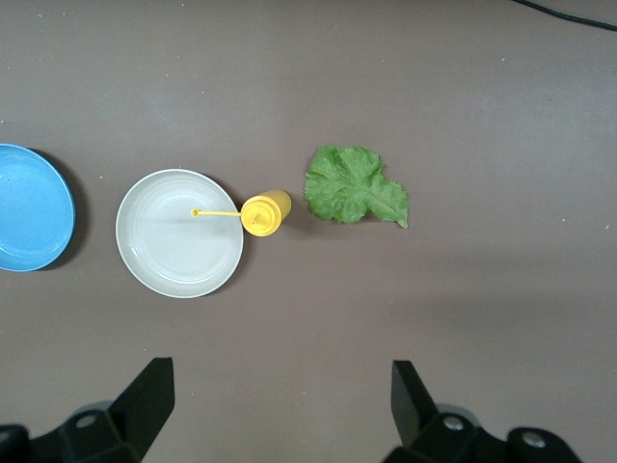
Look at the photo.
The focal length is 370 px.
How much should the hand move in the plane normal to the approach direction to point right at the leaf at (345, 187)? A rough figure will do. Tell me briefly.
=> I'd say 7 centimeters to the right and 8 centimeters up.
Along the approach axis only, how far from the fingertips to the leaf at (345, 187)? A rough figure will do. Tell me briefly.
=> Close to 39 centimeters.
